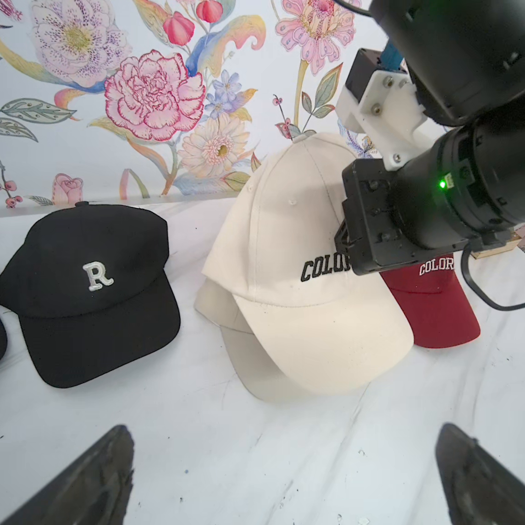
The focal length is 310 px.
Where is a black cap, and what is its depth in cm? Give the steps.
Location: (84, 285)
Edge pixels: (56, 211), (123, 364)
Size in pixels = sqrt((123 - 56)**2 + (364 - 211)**2) = 167 px
Real size ~ 19.7 cm
Depth = focal length * real size / size in pixels = 310 * 19.7 / 167 = 36.6 cm
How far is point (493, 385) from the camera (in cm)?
43.8
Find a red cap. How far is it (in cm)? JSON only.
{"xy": [426, 289], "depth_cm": 47.0}
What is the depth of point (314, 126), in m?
0.655
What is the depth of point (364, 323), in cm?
30.6
